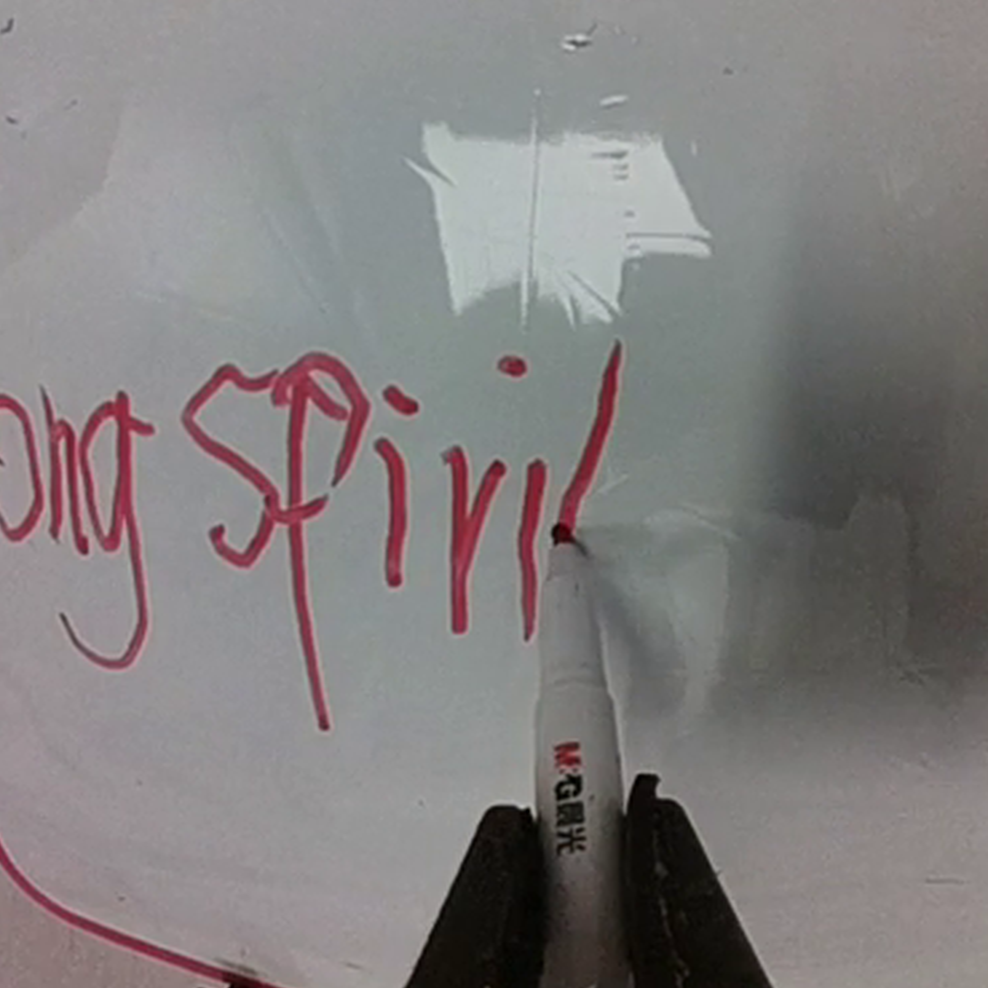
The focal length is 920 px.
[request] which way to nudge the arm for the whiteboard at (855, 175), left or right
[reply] I'd say right.
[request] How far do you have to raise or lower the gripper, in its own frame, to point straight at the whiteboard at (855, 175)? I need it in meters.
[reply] The gripper should go 0.059m up.
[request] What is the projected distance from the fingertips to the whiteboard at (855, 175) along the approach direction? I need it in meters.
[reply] 0.057m from the fingertips.
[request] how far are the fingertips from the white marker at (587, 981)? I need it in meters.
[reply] 0.025m in a straight line.
